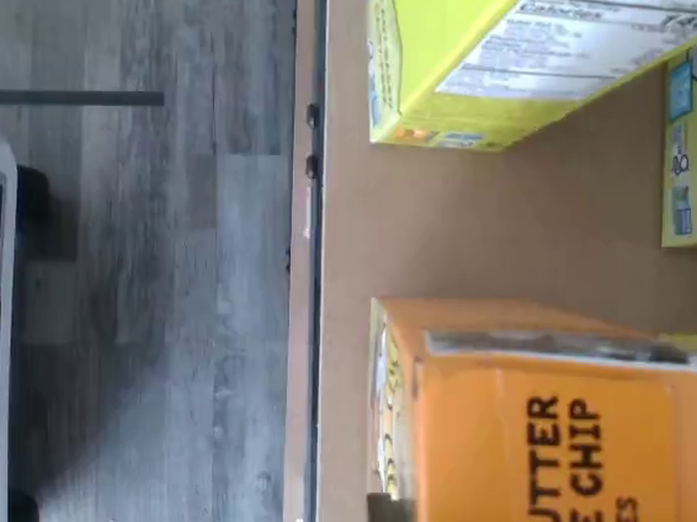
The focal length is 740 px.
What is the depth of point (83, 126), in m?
0.97
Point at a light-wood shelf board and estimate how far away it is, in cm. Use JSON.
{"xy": [462, 228], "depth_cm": 26.9}
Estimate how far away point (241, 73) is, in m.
0.98
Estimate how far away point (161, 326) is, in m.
0.95
